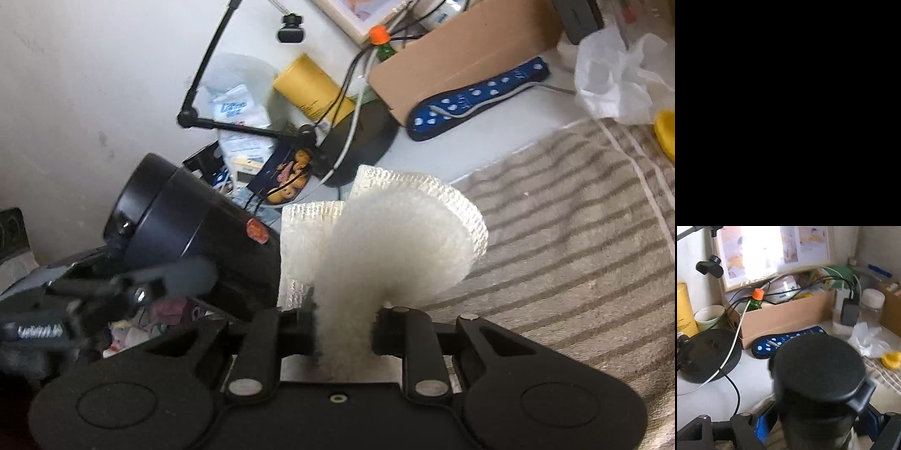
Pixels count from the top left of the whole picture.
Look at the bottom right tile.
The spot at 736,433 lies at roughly 7.7 cm from the camera.
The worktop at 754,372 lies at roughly 39.5 cm from the camera.
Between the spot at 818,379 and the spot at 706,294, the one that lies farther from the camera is the spot at 706,294.
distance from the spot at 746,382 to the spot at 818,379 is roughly 30.5 cm
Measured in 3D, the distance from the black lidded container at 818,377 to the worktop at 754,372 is 31.8 cm.
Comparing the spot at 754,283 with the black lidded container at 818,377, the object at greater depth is the spot at 754,283.
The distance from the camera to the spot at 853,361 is 10.2 cm.
